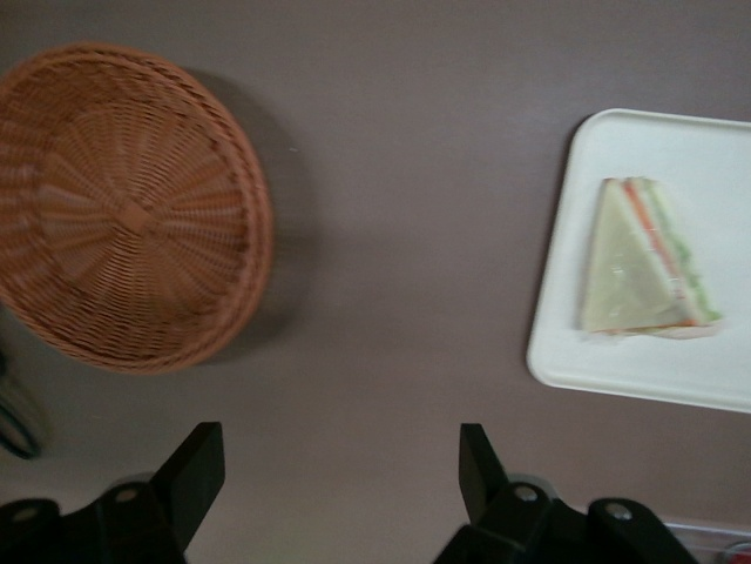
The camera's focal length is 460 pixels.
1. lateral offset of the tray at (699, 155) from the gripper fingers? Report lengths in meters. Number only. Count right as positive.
0.299
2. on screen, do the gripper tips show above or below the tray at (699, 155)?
below
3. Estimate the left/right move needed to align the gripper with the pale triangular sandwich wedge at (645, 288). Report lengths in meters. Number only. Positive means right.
0.253
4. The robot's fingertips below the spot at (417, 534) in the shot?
no
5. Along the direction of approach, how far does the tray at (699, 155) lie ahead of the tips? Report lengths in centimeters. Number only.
26.1
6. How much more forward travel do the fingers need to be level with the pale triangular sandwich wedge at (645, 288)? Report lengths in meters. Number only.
0.246
